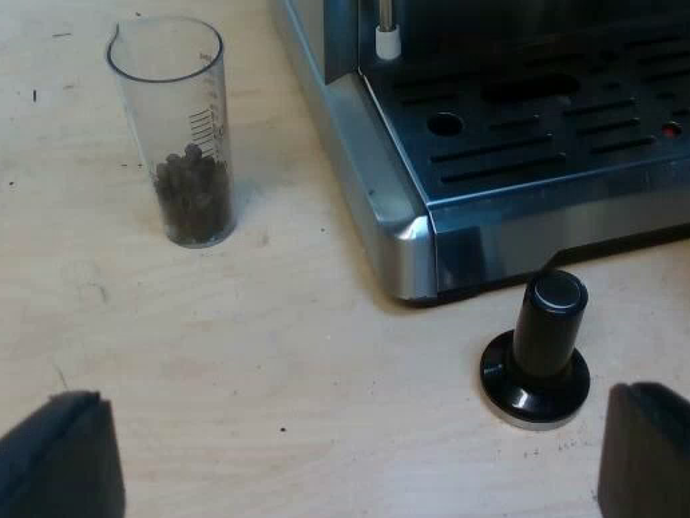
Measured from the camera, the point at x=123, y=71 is 0.375 metres away.
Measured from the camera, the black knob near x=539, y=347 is 0.339 metres away.
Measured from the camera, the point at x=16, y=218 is 0.450 metres away.
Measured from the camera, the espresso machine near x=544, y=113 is 0.426 metres away.
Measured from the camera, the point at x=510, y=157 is 0.402 metres away.
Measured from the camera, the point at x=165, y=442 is 0.359 metres away.
